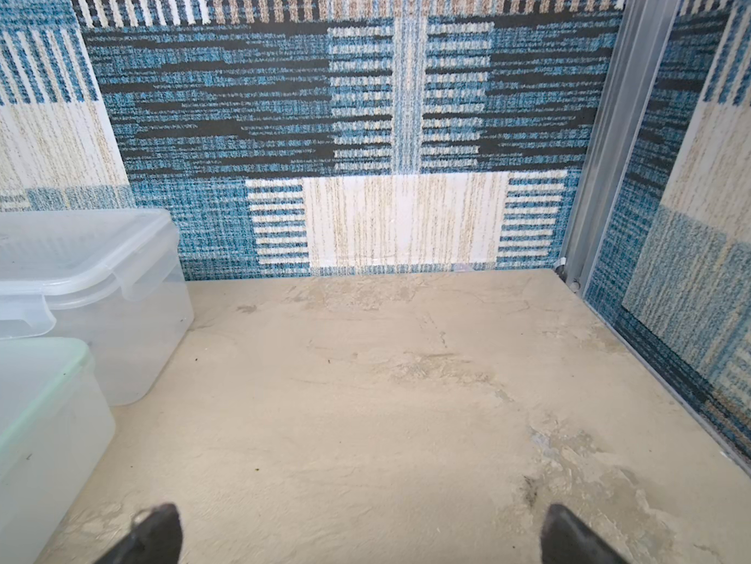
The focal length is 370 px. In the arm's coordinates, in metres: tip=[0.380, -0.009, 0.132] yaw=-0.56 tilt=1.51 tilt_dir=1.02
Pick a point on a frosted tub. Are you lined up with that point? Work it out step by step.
Frosted tub: at (15, 281)
Spot straight below the gripper: below the picture
Error right in the picture ≈ -0.228 m
Error up in the picture ≈ 0.159 m
Picture right, in the arm's axes = (cos(yaw), sin(yaw)) = (cos(-0.56), sin(-0.56)) = (0.847, -0.531)
Picture up, in the arm's axes = (-sin(yaw), cos(yaw)) = (0.531, 0.847)
Move = error right · picture right + error up · picture up = -0.228 · (0.847, -0.531) + 0.159 · (0.531, 0.847) = (-0.109, 0.256) m
Target = tip + move = (0.380, -0.009) + (-0.109, 0.256) = (0.271, 0.247) m
Length of the move = √((-0.109)² + 0.256²) = 0.278 m
Lined up (within 0.02 m)? 0.278 ≥ 0.02, so no
